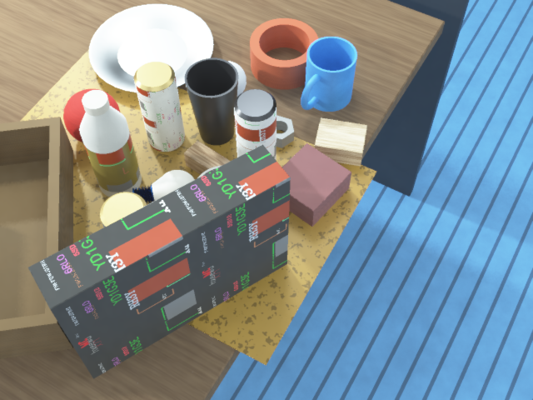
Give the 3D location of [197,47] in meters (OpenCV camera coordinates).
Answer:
(-0.108, -0.238, 1.096)

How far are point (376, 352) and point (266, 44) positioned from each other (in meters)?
0.72

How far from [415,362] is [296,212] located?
2.217 ft

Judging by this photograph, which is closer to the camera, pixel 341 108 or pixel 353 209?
pixel 353 209

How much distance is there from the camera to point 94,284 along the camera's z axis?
2.193ft

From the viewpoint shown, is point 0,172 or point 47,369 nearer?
point 47,369

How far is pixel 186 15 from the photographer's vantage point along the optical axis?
1.13m

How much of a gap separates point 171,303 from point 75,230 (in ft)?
0.70

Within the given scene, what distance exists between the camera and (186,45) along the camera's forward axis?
110.9 centimetres

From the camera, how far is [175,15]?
113.3 centimetres

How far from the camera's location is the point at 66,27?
1.14 metres

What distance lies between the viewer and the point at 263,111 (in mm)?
863

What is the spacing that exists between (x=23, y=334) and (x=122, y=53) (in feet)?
1.63

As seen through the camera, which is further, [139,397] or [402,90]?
[402,90]

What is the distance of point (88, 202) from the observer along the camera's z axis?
950 millimetres

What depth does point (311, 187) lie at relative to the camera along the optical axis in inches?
36.01

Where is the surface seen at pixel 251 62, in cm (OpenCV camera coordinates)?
(-2.4, -21.1, 107.2)
